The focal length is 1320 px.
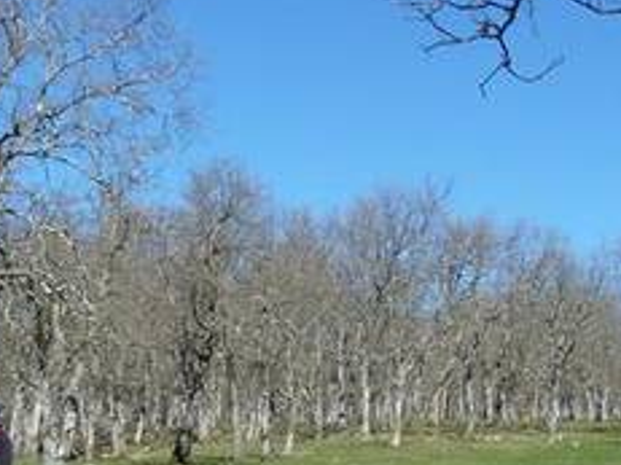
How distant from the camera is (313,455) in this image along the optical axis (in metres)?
63.6

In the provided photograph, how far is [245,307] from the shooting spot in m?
67.2

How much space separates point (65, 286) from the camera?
27.7m

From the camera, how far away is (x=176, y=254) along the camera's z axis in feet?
207

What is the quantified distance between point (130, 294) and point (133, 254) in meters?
4.13

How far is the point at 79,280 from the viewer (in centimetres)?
3422

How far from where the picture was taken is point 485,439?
75546 mm

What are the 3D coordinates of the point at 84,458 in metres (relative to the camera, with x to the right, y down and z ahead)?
(-11.00, 11.24, 68.06)

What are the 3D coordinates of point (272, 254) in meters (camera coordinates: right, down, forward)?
(-2.01, 1.24, 76.36)

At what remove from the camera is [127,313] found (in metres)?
70.5

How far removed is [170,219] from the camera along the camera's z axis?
6553cm

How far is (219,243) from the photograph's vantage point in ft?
198

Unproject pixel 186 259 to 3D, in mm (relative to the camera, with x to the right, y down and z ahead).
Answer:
(-5393, 1226, 60856)
